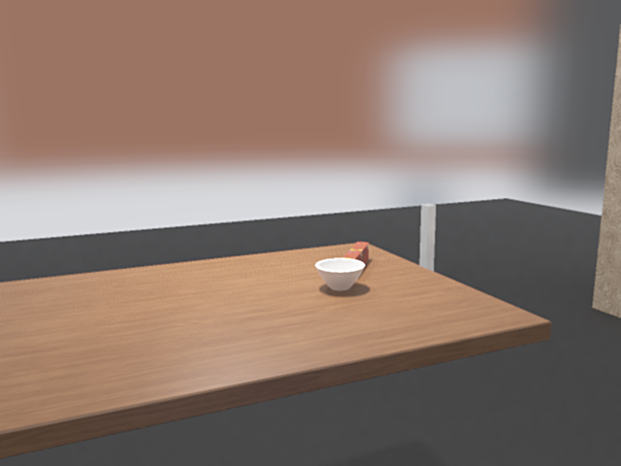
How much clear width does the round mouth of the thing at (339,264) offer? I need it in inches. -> 3.1
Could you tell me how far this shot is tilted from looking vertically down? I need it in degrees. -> 78
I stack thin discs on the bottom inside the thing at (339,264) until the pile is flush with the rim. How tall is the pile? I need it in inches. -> 1.5
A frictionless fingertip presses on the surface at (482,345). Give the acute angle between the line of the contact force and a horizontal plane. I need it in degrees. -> 0
